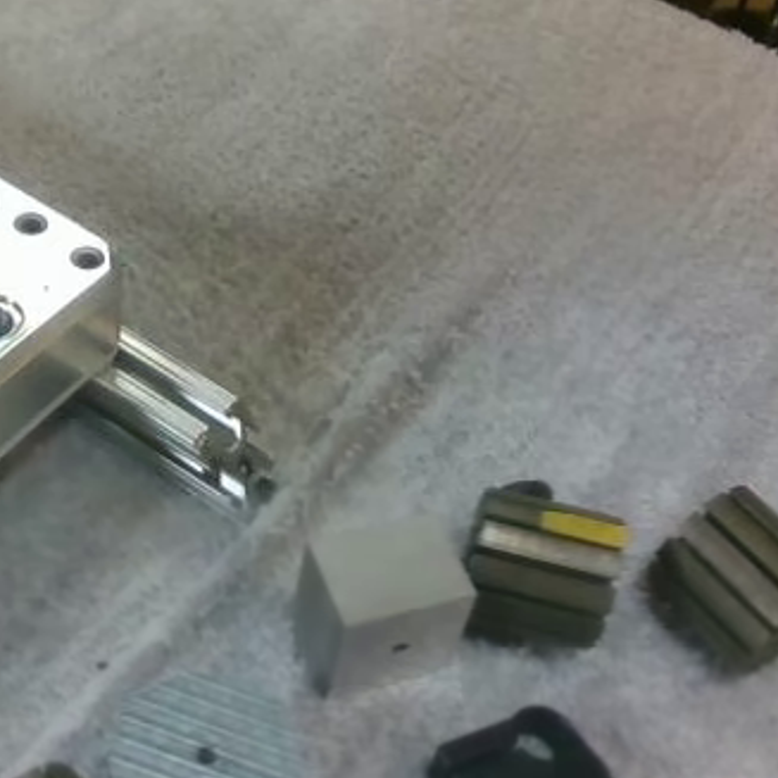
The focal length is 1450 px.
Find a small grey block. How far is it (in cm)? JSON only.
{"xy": [384, 593], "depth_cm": 37.9}
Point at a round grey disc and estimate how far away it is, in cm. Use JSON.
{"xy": [203, 764], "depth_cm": 35.2}
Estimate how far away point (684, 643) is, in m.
0.422
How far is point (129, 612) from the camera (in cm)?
40.9
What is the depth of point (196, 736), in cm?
35.7
